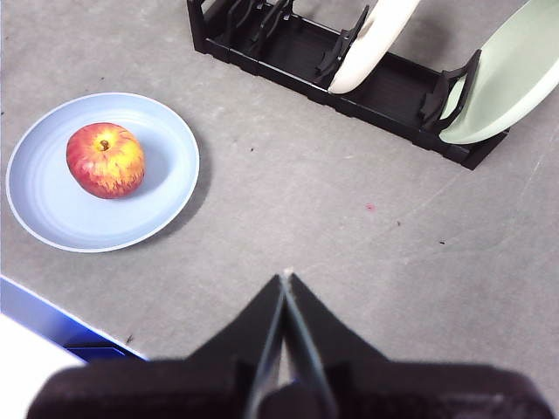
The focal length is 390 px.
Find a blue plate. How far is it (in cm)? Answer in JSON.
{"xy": [68, 218], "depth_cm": 42.2}
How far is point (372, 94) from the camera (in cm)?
52.9
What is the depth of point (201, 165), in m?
0.469
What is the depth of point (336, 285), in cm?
42.5
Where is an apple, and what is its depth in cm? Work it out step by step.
Position in the image: (103, 152)
Edge pixels: (105, 122), (105, 197)
Apparent size = 197 - 122 = 75 px
True size ~ 7.5 cm
Depth = focal length * true size / apparent size = 390 * 7.5 / 75 = 39.0 cm
